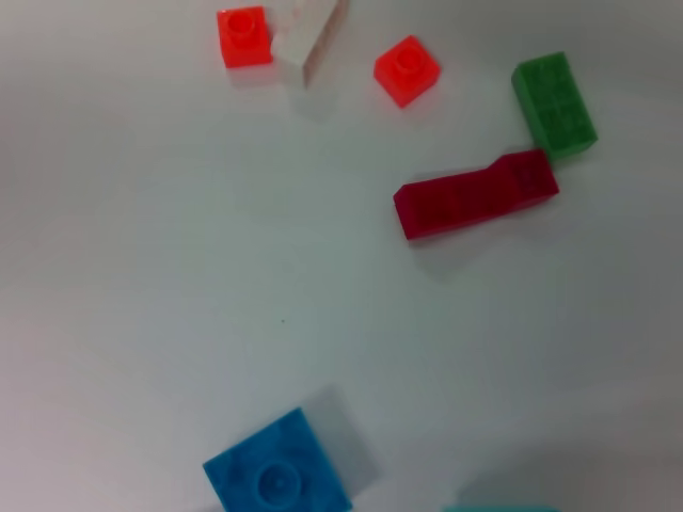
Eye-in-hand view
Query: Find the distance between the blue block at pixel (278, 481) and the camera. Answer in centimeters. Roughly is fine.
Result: Depth: 18 centimeters.
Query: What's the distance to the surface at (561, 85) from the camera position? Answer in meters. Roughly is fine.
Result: 0.20 meters from the camera.
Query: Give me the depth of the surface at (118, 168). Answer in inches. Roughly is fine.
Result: The surface at (118, 168) sits about 8 inches away.
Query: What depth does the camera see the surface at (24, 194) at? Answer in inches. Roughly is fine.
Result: It's 8 inches away.
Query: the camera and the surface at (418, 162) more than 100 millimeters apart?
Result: yes
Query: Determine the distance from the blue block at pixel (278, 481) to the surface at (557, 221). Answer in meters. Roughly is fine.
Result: Looks like 0.12 meters.
